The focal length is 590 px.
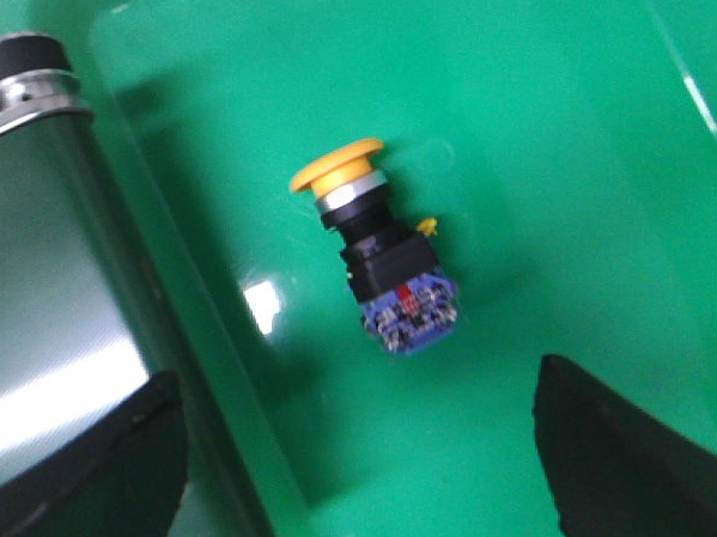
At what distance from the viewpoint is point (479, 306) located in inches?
9.35

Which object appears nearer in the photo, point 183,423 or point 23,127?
point 183,423

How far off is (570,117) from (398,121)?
7.0 centimetres

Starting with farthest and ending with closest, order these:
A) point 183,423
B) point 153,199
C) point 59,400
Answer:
point 153,199 > point 59,400 > point 183,423

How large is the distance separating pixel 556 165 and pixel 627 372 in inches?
3.41

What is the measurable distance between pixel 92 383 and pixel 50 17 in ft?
0.47

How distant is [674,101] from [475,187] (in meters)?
0.09

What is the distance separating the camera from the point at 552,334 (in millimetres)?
237

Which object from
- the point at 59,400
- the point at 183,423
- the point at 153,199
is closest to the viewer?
the point at 183,423

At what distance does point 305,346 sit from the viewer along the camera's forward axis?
0.773 ft

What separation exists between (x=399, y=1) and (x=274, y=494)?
20.2 cm

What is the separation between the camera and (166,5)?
24.0 cm

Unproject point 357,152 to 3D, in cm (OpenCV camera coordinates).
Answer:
(0.0, -4.1, 20.6)

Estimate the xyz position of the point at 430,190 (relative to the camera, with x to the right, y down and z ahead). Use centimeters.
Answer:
(2.9, -3.2, 23.9)

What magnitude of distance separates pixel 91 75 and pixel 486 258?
0.568 ft

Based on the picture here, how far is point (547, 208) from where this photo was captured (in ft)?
0.78

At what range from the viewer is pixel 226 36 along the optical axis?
0.24m

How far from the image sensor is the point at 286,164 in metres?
0.24

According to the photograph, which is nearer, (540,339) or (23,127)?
(23,127)

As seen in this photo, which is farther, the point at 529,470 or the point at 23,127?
the point at 529,470

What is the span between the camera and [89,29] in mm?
232

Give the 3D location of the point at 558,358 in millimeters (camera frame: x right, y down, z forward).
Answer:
(38, 17, 115)

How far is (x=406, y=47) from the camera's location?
240 mm
